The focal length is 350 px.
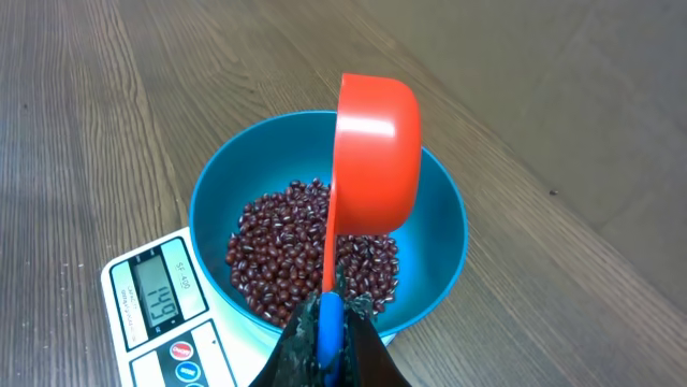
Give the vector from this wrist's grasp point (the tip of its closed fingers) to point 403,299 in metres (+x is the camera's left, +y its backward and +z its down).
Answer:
(-0.042, -0.140, 0.038)

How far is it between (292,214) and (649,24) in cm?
32.7

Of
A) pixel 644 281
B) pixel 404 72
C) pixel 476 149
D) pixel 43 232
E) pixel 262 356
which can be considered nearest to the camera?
pixel 262 356

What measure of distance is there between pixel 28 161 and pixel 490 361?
0.447 meters

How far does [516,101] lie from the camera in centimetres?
40.9

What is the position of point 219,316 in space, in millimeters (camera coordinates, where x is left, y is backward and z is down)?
(84, -242, 87)

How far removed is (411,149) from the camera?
111mm

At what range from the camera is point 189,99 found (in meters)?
0.413

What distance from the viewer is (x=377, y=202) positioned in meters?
0.112

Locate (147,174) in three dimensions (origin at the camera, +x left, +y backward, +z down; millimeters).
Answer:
(187, -337, -17)

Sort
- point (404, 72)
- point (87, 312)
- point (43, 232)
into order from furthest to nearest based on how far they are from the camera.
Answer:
point (404, 72) > point (43, 232) > point (87, 312)

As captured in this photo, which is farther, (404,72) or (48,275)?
(404,72)

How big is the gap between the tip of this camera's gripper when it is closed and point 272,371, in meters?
0.038

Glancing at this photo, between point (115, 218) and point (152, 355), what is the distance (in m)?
0.135

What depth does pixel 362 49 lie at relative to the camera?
1.759 feet

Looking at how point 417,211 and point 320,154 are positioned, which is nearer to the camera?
point 417,211

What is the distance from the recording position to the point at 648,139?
30.4cm

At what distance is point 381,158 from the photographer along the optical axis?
108mm

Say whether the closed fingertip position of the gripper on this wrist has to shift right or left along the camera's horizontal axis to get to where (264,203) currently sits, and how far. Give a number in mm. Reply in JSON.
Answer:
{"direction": "left", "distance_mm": 59}

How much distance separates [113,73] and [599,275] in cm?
58.3

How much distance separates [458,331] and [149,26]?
0.557 metres

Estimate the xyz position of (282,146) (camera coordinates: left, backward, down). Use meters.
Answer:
(0.045, -0.271, -0.035)

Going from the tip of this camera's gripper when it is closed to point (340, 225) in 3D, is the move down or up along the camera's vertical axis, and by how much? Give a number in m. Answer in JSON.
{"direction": "up", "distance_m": 0.024}

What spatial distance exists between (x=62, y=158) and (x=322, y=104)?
27.9cm

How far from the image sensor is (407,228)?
0.888ft

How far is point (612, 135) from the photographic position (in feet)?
1.080

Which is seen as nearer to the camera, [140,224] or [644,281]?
[140,224]
